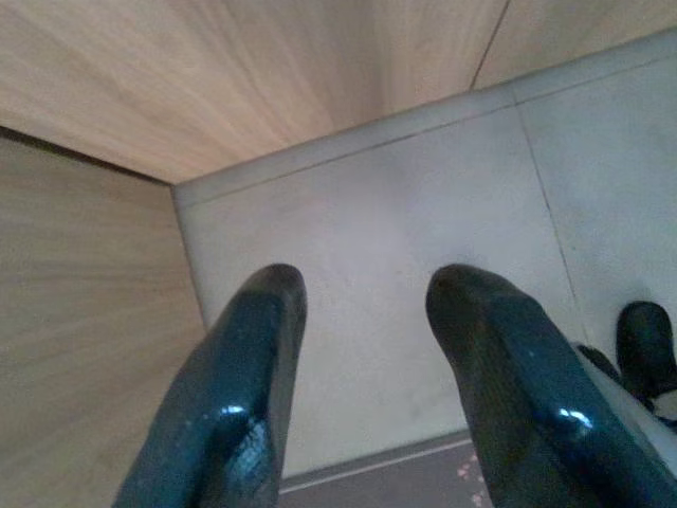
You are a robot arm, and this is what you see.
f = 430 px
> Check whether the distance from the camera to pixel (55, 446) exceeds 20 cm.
Yes.
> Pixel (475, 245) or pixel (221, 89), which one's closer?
Pixel (221, 89).
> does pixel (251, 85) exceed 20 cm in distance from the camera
Yes.
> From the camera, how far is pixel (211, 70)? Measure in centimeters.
38.6 cm.
